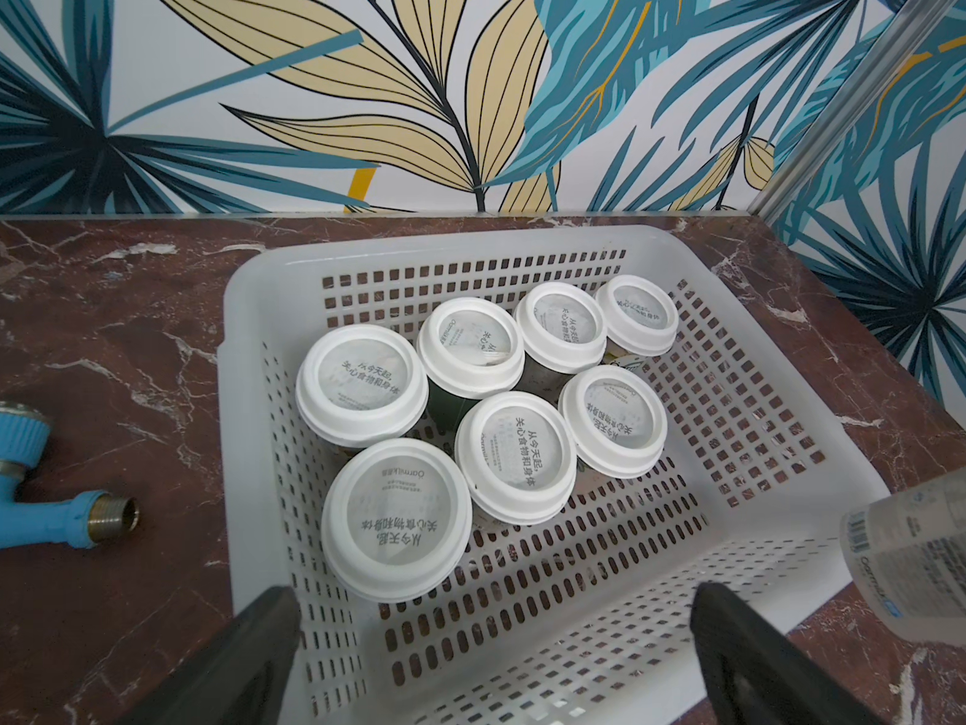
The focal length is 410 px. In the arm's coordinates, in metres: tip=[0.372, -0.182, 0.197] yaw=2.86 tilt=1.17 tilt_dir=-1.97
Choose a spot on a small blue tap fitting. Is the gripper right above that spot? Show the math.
Small blue tap fitting: at (10, 446)
Where the gripper would land: (406, 674)
Error right in the picture ≈ -0.225 m
Error up in the picture ≈ 0.087 m
Picture right, in the arm's axes = (cos(yaw), sin(yaw)) = (cos(2.86), sin(2.86)) = (-0.961, 0.278)
Picture up, in the arm's axes = (-sin(yaw), cos(yaw)) = (-0.278, -0.961)
Move = error right × picture right + error up × picture up = -0.225 × (-0.961, 0.278) + 0.087 × (-0.278, -0.961) = (0.192, -0.146) m
Target = tip + move = (0.372, -0.182) + (0.192, -0.146) = (0.564, -0.328) m
Length of the move = √(0.192² + (-0.146)²) = 0.241 m
Lined up (within 0.02 m)? 0.241 ≥ 0.02, so no
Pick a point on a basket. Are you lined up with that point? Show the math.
Basket: at (546, 643)
Where the gripper would land: (406, 674)
Error right in the picture ≈ 0.080 m
Error up in the picture ≈ 0.016 m
Picture right, in the arm's axes = (cos(yaw), sin(yaw)) = (cos(2.86), sin(2.86)) = (-0.961, 0.278)
Picture up, in the arm's axes = (-sin(yaw), cos(yaw)) = (-0.278, -0.961)
Move = error right × picture right + error up × picture up = 0.080 × (-0.961, 0.278) + 0.016 × (-0.278, -0.961) = (-0.081, 0.007) m
Target = tip + move = (0.372, -0.182) + (-0.081, 0.007) = (0.291, -0.175) m
Length of the move = √((-0.081)² + 0.007²) = 0.081 m
Lined up (within 0.02 m)? 0.081 ≥ 0.02, so no
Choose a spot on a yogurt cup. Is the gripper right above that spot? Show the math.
Yogurt cup: at (398, 500)
Where the gripper would land: (406, 674)
Error right in the picture ≈ -0.020 m
Error up in the picture ≈ 0.062 m
Picture right, in the arm's axes = (cos(yaw), sin(yaw)) = (cos(2.86), sin(2.86)) = (-0.961, 0.278)
Picture up, in the arm's axes = (-sin(yaw), cos(yaw)) = (-0.278, -0.961)
Move = error right × picture right + error up × picture up = -0.020 × (-0.961, 0.278) + 0.062 × (-0.278, -0.961) = (0.002, -0.065) m
Target = tip + move = (0.372, -0.182) + (0.002, -0.065) = (0.374, -0.247) m
Length of the move = √(0.002² + (-0.065)²) = 0.065 m
Lined up (within 0.02 m)? 0.065 ≥ 0.02, so no
